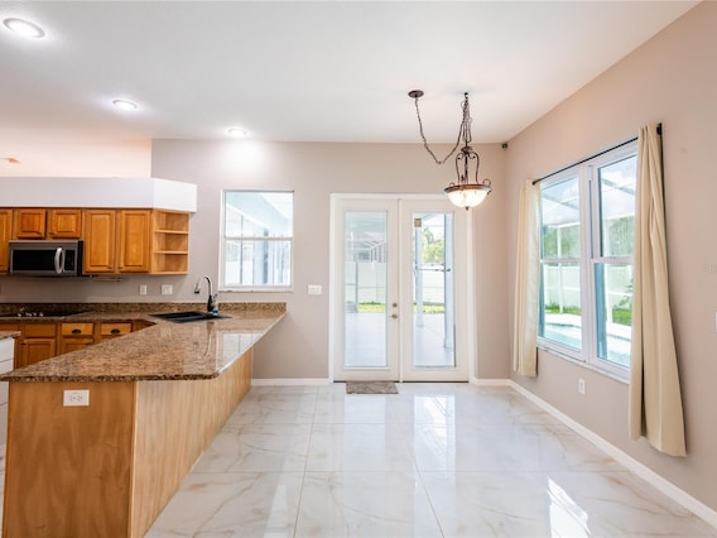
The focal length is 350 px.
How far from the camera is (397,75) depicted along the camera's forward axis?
2810 mm

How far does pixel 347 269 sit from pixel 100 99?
300 cm

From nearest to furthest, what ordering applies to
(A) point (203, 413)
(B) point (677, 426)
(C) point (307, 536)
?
(C) point (307, 536) < (B) point (677, 426) < (A) point (203, 413)

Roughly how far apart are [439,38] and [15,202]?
463 cm

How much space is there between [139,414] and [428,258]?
352 centimetres

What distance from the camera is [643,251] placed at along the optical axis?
2308 millimetres

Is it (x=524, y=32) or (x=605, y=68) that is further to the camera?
(x=605, y=68)

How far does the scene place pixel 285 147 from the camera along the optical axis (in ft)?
13.9

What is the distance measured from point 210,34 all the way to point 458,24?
1.64m

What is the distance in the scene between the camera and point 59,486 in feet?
5.01

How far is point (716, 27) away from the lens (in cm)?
201

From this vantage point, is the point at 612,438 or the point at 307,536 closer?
the point at 307,536

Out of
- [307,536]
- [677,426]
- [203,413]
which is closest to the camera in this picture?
[307,536]

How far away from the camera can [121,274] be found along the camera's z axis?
155 inches

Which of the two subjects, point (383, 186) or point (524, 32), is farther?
point (383, 186)

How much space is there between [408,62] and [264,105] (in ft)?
4.70

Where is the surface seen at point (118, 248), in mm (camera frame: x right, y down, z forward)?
(-2698, -234, 3805)

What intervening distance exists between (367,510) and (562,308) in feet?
8.56

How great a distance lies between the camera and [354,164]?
4.29 metres

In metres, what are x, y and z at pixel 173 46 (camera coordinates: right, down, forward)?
(-1.30, -1.57, 2.41)

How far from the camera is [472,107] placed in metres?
3.42

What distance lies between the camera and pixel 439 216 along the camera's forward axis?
177 inches

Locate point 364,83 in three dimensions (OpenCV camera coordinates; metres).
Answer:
(0.04, -1.55, 2.94)
